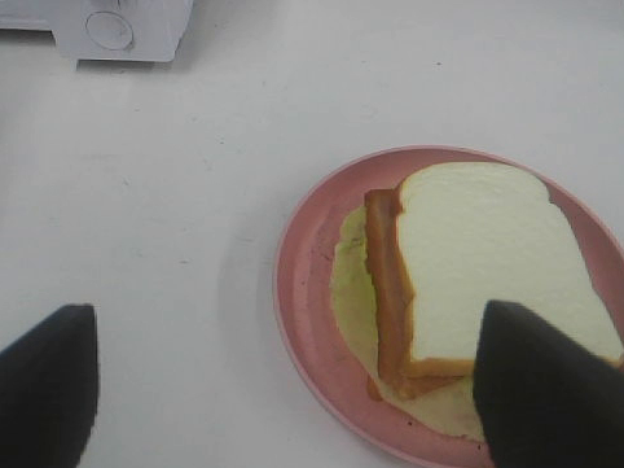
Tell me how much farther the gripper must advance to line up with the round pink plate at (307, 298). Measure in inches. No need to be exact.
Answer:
The along-axis distance from the fingertips to the round pink plate at (307, 298) works out to 9in.
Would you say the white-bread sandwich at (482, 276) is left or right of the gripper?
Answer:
To line up with the white-bread sandwich at (482, 276), the gripper must shift right.
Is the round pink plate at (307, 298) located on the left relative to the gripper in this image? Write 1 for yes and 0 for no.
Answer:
0
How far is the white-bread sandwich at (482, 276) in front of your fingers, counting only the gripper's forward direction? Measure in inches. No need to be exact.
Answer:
The along-axis distance from the fingertips to the white-bread sandwich at (482, 276) works out to 8in.
